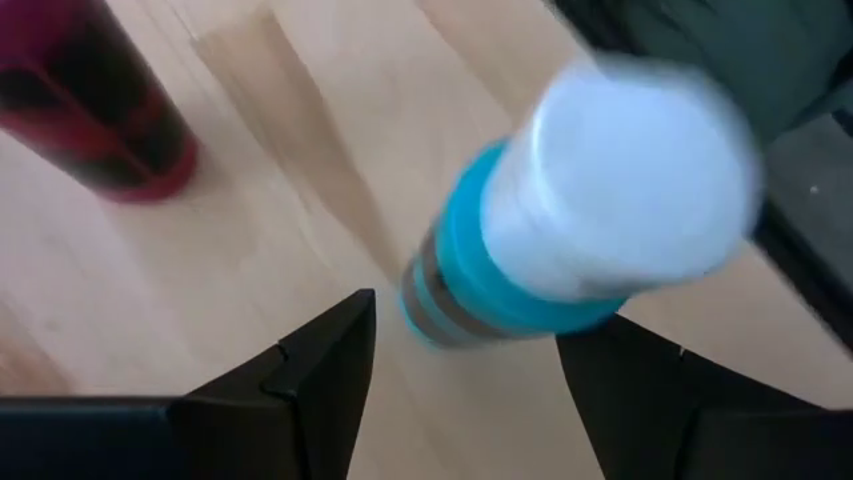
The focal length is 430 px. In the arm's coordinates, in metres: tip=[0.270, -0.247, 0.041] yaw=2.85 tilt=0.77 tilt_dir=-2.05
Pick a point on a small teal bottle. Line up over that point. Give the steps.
Small teal bottle: at (460, 286)
Going straight down, the gripper lands at: (469, 318)
Offset right in the picture ≈ -0.011 m
Offset up in the picture ≈ -0.004 m
Picture right, in the arm's axes = (cos(yaw), sin(yaw)) = (cos(2.85), sin(2.85)) = (-0.958, 0.287)
Picture up, in the arm's axes = (-sin(yaw), cos(yaw)) = (-0.287, -0.958)
Move = offset right · picture right + offset up · picture up = -0.011 · (-0.958, 0.287) + (-0.004) · (-0.287, -0.958) = (0.012, 0.001) m
New position = tip + move = (0.270, -0.247) + (0.012, 0.001) = (0.282, -0.246) m
Length of the move = √(0.012² + 0.001²) = 0.012 m
Lined up before moving (within 0.02 m)? 0.012 < 0.02, so yes
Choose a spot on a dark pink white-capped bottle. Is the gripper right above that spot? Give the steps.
Dark pink white-capped bottle: at (93, 112)
Going straight down, the gripper lands at: (469, 318)
Offset right in the picture ≈ -0.087 m
Offset up in the picture ≈ 0.037 m
Picture right, in the arm's axes = (cos(yaw), sin(yaw)) = (cos(2.85), sin(2.85)) = (-0.958, 0.287)
Picture up, in the arm's axes = (-sin(yaw), cos(yaw)) = (-0.287, -0.958)
Move = offset right · picture right + offset up · picture up = -0.087 · (-0.958, 0.287) + 0.037 · (-0.287, -0.958) = (0.073, -0.060) m
New position = tip + move = (0.270, -0.247) + (0.073, -0.060) = (0.343, -0.307) m
Length of the move = √(0.073² + (-0.060)²) = 0.094 m
Lined up (within 0.02 m)? 0.094 ≥ 0.02, so no
